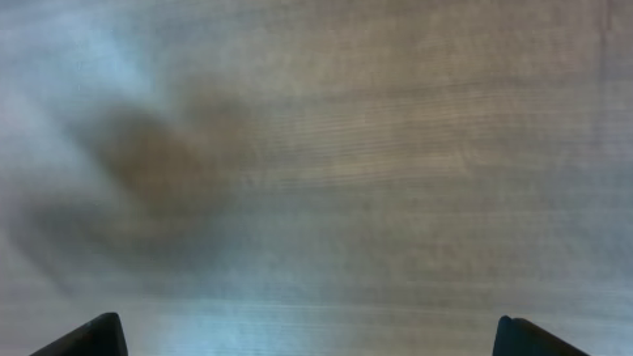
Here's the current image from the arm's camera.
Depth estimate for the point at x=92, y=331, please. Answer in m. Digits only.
0.081
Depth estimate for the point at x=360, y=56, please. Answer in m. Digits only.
0.262
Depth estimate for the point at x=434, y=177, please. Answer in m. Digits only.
0.261
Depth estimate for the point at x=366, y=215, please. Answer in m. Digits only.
0.274
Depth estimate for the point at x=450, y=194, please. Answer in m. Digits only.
0.261
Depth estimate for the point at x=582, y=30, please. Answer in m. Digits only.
0.232
